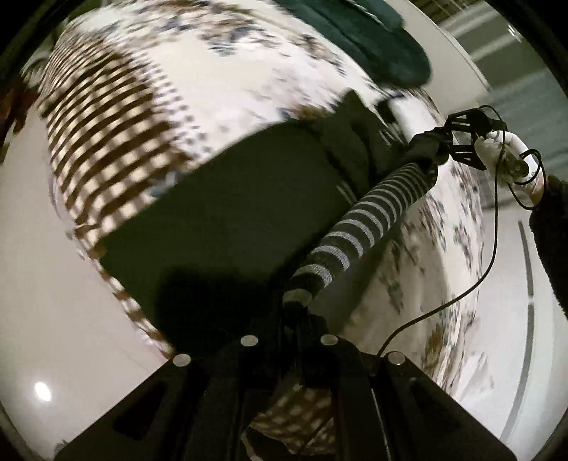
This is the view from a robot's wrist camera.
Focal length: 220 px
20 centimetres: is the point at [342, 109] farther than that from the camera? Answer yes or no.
Yes

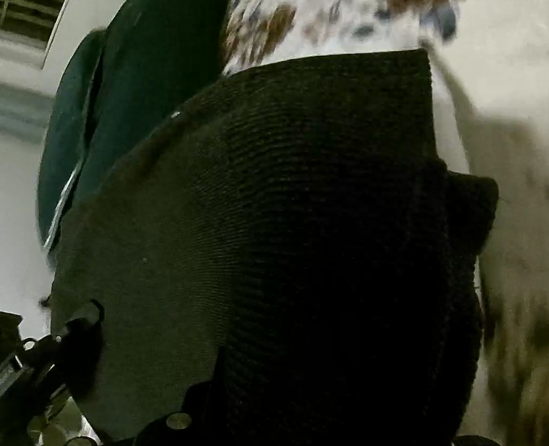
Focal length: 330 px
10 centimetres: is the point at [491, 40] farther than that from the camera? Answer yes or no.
Yes

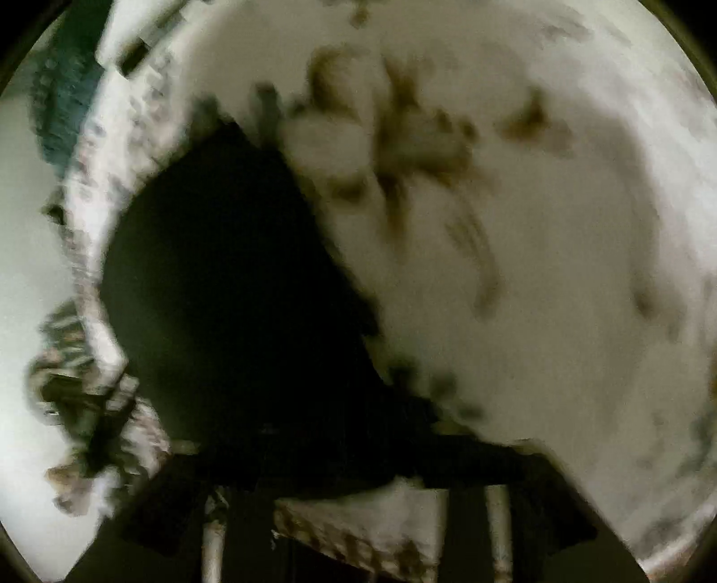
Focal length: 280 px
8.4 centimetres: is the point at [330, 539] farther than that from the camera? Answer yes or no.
Yes

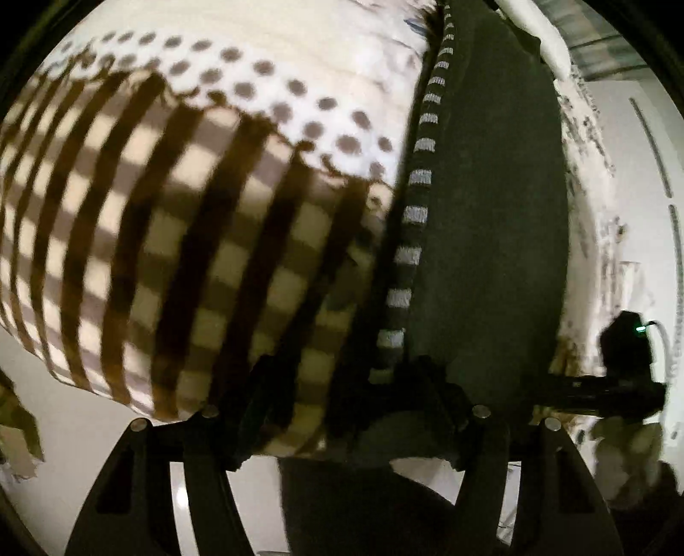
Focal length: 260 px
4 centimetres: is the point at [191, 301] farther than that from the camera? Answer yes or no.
Yes

